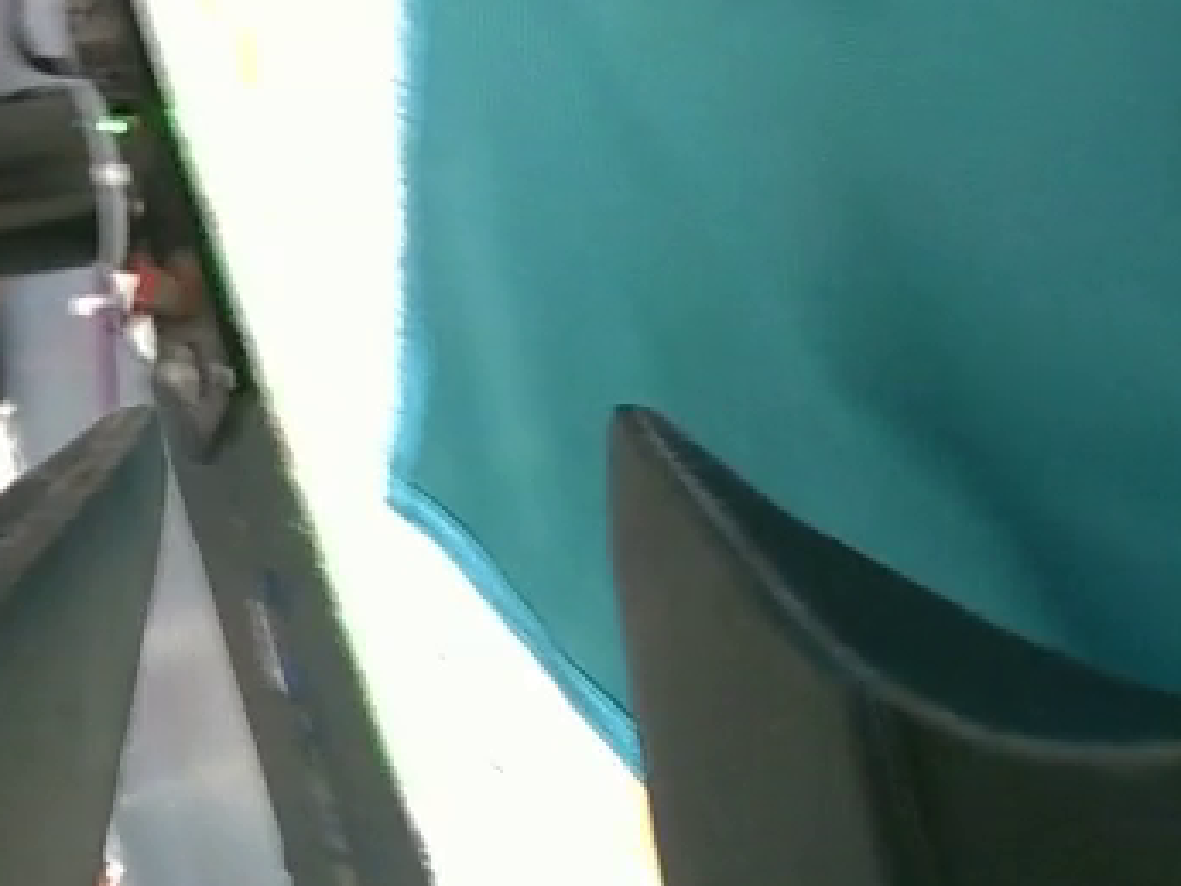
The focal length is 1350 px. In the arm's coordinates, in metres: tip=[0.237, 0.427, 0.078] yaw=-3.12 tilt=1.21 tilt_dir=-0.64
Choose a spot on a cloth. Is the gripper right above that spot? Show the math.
Cloth: at (1028, 203)
Where the gripper would land: (784, 361)
Offset right in the image ≈ 0.035 m
Offset up in the image ≈ 0.027 m
Image right, in the arm's axes = (cos(yaw), sin(yaw)) = (cos(-3.12), sin(-3.12)) = (-1.000, -0.022)
Image up, in the arm's axes = (-sin(yaw), cos(yaw)) = (0.022, -1.000)
Move = offset right × image right + offset up × image up = 0.035 × (-1.000, -0.022) + 0.027 × (0.022, -1.000) = (-0.034, -0.028) m
New position = tip + move = (0.237, 0.427) + (-0.034, -0.028) = (0.203, 0.399) m
Distance to move = √((-0.034)² + (-0.028)²) = 0.044 m
Lined up (within 0.02 m)? 0.044 ≥ 0.02, so no
